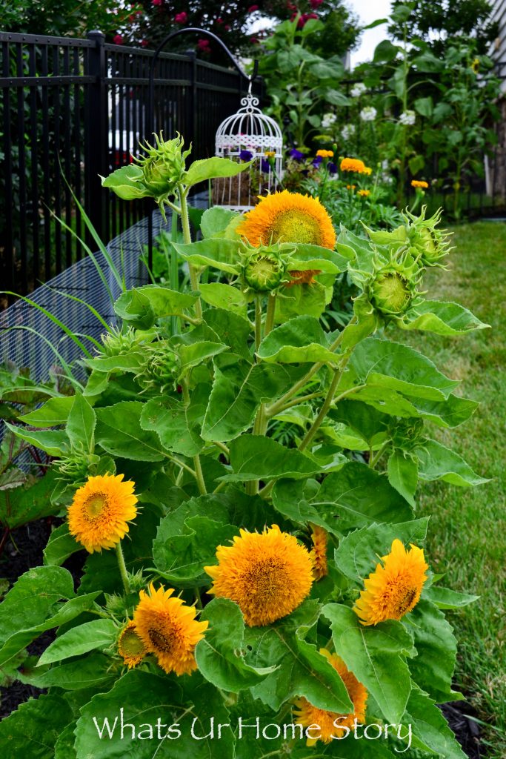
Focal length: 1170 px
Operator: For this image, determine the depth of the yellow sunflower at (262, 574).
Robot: 1.29 meters
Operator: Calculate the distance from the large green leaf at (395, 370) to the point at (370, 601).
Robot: 0.27 meters
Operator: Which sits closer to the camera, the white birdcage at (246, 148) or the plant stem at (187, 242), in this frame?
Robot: The plant stem
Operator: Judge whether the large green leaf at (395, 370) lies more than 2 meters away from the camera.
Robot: No
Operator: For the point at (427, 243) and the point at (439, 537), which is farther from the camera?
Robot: The point at (439, 537)
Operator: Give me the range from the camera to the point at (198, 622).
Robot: 1.29 meters
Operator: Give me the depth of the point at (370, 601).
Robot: 1.31 meters
